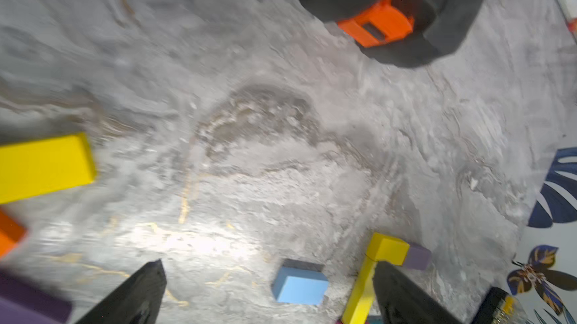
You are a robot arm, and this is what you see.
Prompt: Teleop check: in the wrist view, should I jog up or down to line up with the long yellow block at pixel (363, 294), and how far? Reply in plain English.
Response: I'd say 192 mm down.

Prompt: Is the separate purple block at pixel (6, 315) inside 130 mm of the manipulator's finger tips?
Response: no

Prompt: Compute the distance along the gripper's forward axis from the finger tips to the long yellow block at pixel (363, 294). Reply in plain English.
Response: Looks like 111 mm.

Prompt: In which lateral direction, left or right, does the long yellow block at pixel (363, 294) sit relative to the gripper? Reply in plain English.
Response: Should be right.

